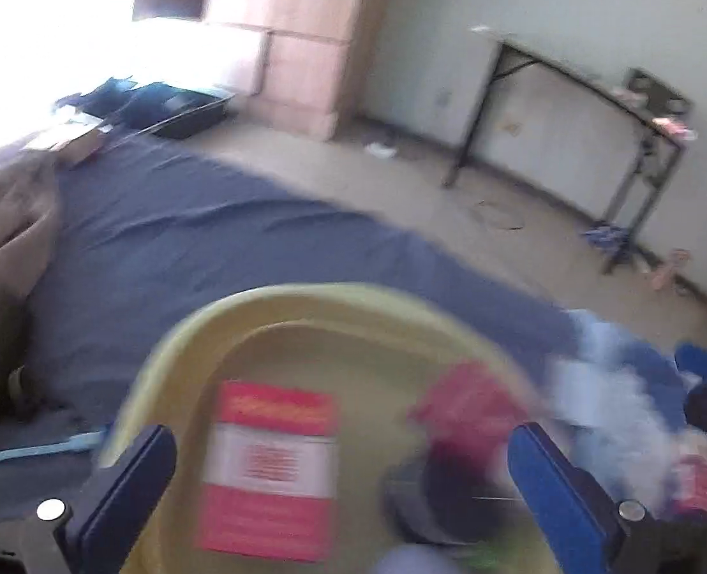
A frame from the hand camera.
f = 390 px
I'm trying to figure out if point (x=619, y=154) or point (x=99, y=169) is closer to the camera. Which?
Point (x=99, y=169)

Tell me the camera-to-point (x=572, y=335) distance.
31.4cm

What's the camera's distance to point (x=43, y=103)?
108.2cm

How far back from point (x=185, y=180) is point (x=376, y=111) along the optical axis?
141.3cm

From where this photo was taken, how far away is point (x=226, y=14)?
125.0cm

